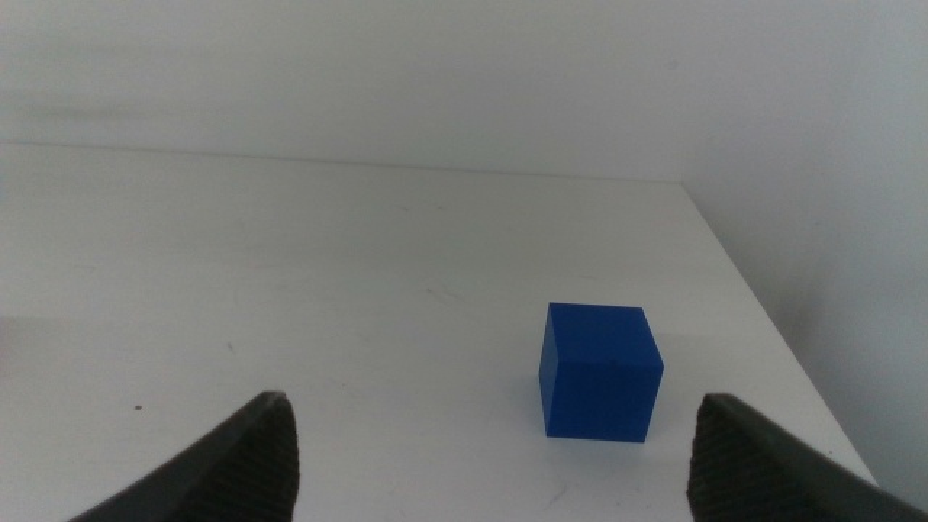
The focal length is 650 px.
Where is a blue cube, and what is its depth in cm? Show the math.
Pixel: (601, 369)
Endpoints: (597, 440), (605, 307)
Size in the image = √((605 - 597)² + (440 - 307)²) = 133 px
Physical size ≈ 7.0 cm
Distance = focal length · physical size / size in the image = 650 · 7.0 / 133 = 34.2 cm
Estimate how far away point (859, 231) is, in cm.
57.6
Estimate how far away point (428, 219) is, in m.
0.555
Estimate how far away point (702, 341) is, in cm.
42.8
